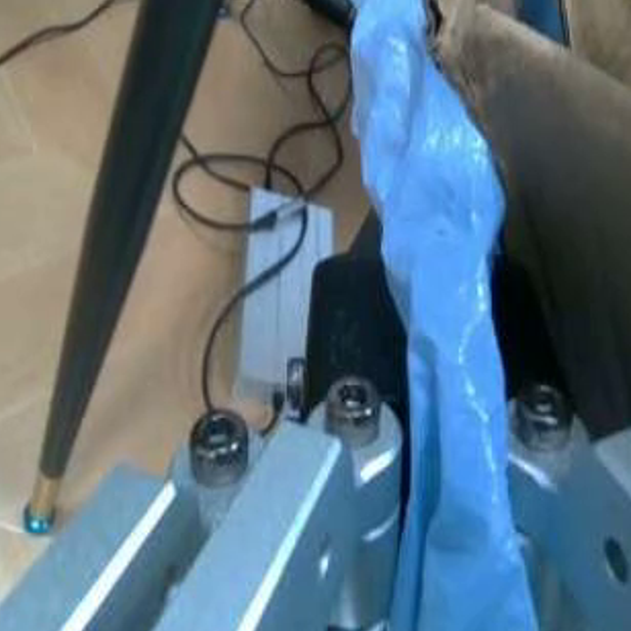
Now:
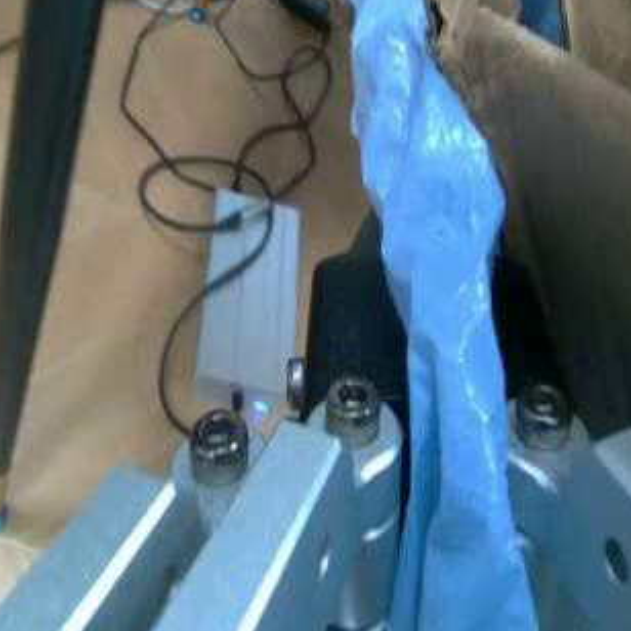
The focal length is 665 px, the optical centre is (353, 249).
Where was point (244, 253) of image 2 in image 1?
[281, 251]
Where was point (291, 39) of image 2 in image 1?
[316, 37]
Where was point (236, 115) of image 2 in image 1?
[265, 113]
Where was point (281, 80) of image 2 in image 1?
[307, 78]
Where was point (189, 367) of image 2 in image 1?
[231, 367]
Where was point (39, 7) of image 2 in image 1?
[161, 10]
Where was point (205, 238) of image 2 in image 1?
[241, 237]
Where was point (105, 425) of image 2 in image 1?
[148, 425]
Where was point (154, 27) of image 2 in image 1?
hidden
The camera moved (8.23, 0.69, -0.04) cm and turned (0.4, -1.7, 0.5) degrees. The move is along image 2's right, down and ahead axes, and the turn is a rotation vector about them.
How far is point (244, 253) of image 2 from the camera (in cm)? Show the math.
Same point in image 1: (281, 251)
Lens distortion: small
Corrected for the turn = (281, 251) rotated by (-0.4, 1.7, -0.5) degrees = (301, 256)
Parallax in x = 301 - 244 = 57 px
Pixels from centre = 301 - 353 = -52 px
Depth = (focal length * move right - pixels from centre * move ahead) / parallax = (665 * 8.23 - (-52) * (-0.04)) / 57 = (5472.95 - 2.08) / 57 = 5470.87 / 57 = 96.0 cm
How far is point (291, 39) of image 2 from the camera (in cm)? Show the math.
Same point in image 1: (316, 37)
Lens distortion: small, but non-square pixels can throw off triangulation
Depth by eye ≈ 130.5 cm
